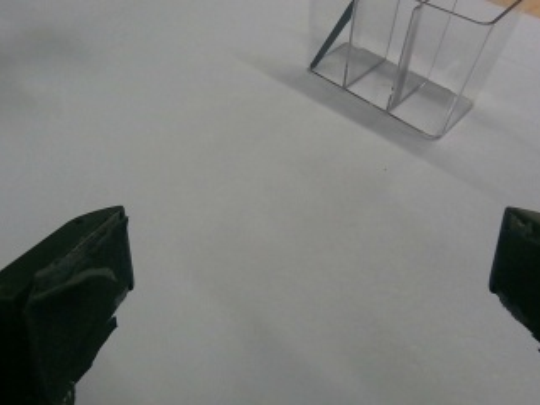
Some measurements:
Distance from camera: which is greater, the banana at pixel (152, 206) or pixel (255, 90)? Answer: Banana not visible
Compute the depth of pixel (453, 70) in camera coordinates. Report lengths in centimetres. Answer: 22.0 cm
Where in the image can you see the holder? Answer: (414, 64)
